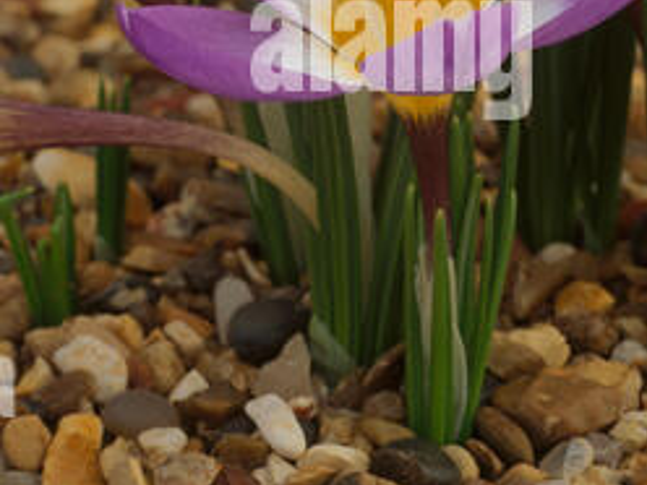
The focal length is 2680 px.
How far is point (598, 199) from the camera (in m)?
0.349
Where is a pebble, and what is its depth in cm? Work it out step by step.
Pixel: (567, 402)
Opposite edges: (499, 408), (637, 392)
Apparent span = √((637 − 499)² + (408 − 392)²) = 139 px
Real span ≈ 1.6 cm
Depth = focal length × real span ÷ apparent span = 2680 × 1.6 ÷ 139 = 30.8 cm
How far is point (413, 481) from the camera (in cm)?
30.5
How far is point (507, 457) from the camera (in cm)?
31.4
